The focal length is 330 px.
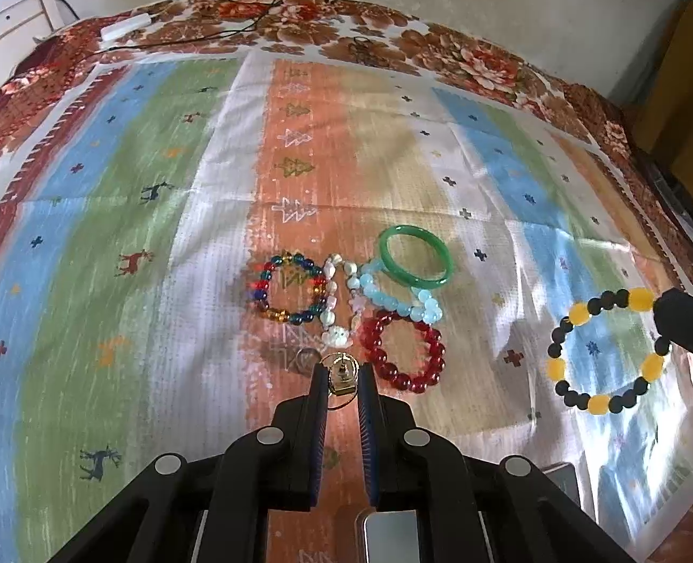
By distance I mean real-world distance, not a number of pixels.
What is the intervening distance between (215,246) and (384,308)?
0.152 metres

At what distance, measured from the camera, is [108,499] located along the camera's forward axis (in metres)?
0.133

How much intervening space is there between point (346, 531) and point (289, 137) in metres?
0.406

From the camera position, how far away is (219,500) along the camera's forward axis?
0.053m

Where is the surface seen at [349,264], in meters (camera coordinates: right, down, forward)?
(0.003, -0.015, 0.283)

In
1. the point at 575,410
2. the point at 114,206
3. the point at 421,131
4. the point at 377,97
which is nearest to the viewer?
the point at 575,410

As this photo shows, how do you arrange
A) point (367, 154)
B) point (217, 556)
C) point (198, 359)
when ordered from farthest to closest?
1. point (367, 154)
2. point (198, 359)
3. point (217, 556)

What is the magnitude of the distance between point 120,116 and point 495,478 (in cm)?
54.0

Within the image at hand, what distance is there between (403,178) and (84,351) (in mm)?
365

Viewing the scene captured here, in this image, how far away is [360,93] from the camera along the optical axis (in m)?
0.485

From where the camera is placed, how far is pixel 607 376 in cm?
28.1

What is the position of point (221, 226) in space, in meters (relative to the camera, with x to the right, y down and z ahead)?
(-0.111, -0.050, 0.278)

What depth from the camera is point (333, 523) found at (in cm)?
16.7

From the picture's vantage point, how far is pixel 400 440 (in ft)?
0.248

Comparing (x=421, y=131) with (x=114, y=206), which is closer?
(x=114, y=206)

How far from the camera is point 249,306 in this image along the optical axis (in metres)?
0.242

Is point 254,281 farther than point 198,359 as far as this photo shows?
Yes

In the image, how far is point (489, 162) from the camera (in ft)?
1.489

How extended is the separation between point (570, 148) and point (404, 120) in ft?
1.768

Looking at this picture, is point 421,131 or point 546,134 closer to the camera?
point 421,131

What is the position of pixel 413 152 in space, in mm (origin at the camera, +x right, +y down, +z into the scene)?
(89, -172, 410)

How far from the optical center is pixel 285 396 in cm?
21.0

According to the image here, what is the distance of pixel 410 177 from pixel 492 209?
11.3 centimetres
